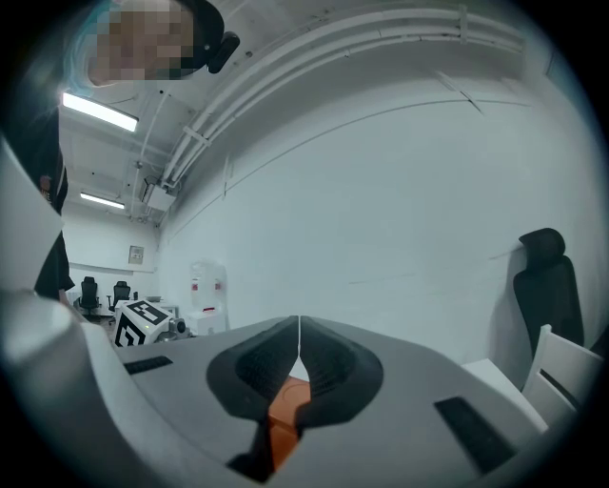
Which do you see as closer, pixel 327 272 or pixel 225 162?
pixel 327 272

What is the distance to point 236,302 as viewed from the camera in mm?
1107

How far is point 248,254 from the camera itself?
1115 mm

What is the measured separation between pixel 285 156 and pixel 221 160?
55.78 inches

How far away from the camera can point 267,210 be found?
3.580ft

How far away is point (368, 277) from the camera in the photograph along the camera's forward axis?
0.663 m

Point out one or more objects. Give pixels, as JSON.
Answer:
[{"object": "orange container", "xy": [284, 405]}]

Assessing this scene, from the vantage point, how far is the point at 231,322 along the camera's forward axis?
110.2cm

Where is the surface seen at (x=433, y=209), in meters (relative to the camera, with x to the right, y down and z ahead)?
(0.635, -0.161, 0.555)

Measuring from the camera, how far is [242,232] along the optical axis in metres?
1.210

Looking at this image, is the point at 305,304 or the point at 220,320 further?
the point at 220,320

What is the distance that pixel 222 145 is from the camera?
6.536 feet

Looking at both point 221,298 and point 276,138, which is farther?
point 276,138

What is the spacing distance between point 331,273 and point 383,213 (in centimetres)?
41.7

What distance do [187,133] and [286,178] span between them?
4.848 feet

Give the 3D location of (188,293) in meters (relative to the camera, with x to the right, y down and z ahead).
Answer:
(-1.631, 0.725, 1.667)

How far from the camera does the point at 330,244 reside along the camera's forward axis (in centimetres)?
79.4

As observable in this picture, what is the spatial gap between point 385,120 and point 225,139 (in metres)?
2.395
